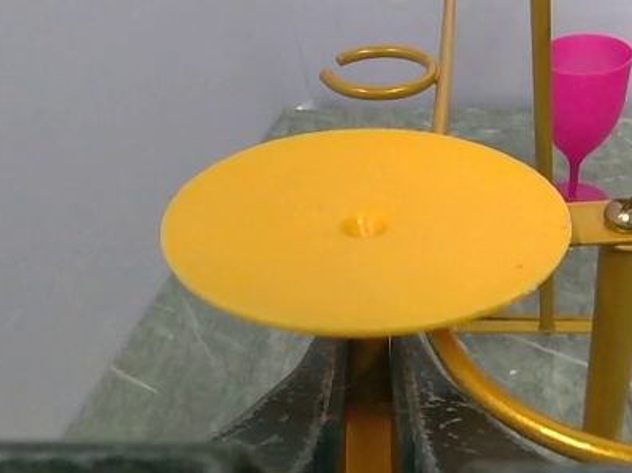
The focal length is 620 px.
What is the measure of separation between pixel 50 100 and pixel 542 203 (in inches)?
18.58

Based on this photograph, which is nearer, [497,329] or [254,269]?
[254,269]

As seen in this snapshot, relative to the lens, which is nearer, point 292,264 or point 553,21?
point 292,264

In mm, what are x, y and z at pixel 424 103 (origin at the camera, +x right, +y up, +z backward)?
(152, 183, -857)

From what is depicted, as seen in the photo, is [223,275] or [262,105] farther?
[262,105]

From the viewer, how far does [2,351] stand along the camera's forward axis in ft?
1.556

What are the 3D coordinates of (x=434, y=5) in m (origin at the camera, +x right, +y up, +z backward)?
(0.153, 0.297, -0.797)

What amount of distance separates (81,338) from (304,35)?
1.742ft

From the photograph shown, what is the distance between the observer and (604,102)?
1.697ft

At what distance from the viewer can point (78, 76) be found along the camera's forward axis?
52.9 cm

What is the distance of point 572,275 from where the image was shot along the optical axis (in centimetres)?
55.0

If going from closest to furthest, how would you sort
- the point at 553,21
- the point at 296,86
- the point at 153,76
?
1. the point at 153,76
2. the point at 553,21
3. the point at 296,86

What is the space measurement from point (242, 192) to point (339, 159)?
24 millimetres

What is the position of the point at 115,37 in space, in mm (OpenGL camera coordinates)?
(-173, 173, -566)

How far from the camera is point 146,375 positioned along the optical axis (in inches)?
22.15

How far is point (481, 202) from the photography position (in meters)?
0.115

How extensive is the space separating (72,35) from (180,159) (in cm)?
17.9

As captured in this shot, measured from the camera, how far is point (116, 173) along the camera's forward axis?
0.580 m

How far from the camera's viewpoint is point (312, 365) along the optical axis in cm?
10.8

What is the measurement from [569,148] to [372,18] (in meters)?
0.376

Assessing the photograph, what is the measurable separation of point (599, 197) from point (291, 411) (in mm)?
617

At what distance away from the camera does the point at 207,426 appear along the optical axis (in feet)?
1.656

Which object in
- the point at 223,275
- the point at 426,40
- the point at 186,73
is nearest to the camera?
the point at 223,275
